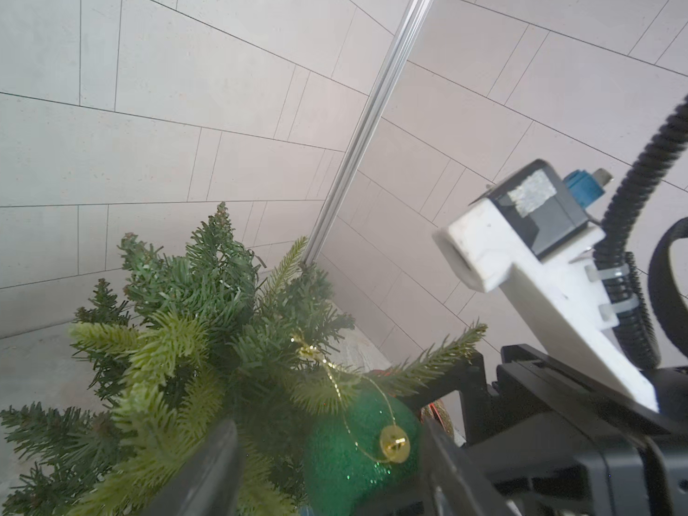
In gripper-forward terms, how far away is the yellow disc @ (393, 437) from the tips? Tell me briefly.

0.014 m more.

Give me the in-plane correction for aiming the gripper at the yellow disc @ (393, 437). Tell me briefly.

0.024 m right and 0.027 m down, then it's aligned.

